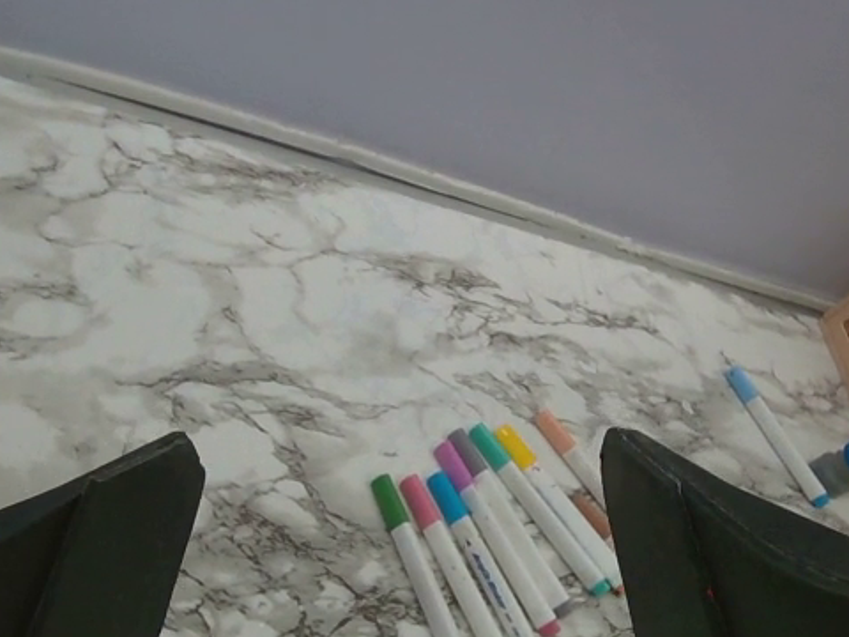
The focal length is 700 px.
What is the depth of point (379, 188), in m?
0.539
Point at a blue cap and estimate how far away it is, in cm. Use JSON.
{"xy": [448, 499], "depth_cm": 39.3}
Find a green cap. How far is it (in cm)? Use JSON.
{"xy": [393, 508], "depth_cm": 37.7}
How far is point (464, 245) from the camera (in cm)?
53.8
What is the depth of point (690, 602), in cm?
10.2
